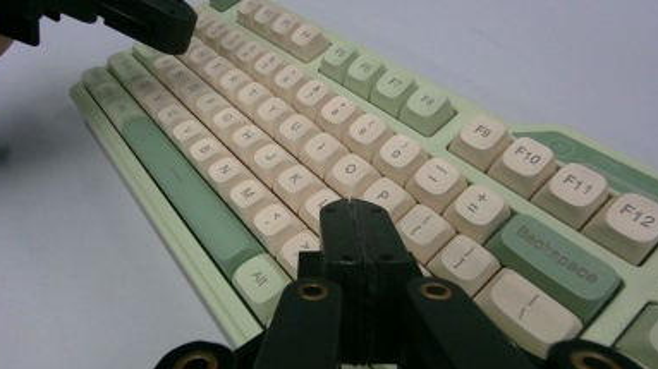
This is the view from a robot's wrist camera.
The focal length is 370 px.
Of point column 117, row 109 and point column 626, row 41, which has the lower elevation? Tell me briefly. The one that's lower is point column 626, row 41.
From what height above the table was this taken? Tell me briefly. The lens's height over the table is 14.9 cm.
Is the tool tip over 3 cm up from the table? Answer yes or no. Yes
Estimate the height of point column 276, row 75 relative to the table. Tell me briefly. Measured up from the table, point column 276, row 75 is at 3.4 cm.
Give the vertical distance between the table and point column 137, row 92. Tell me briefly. Relative to the table, the height of point column 137, row 92 is 2.8 cm.
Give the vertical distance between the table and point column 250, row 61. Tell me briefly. Measured up from the table, point column 250, row 61 is at 3.3 cm.
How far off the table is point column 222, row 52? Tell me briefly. Relative to the table, the height of point column 222, row 52 is 2.9 cm.
